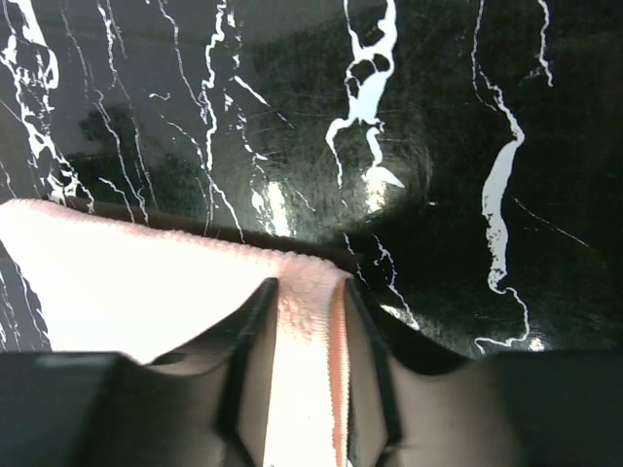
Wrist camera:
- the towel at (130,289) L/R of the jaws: Left.
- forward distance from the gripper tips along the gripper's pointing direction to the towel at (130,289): 3.2 cm.
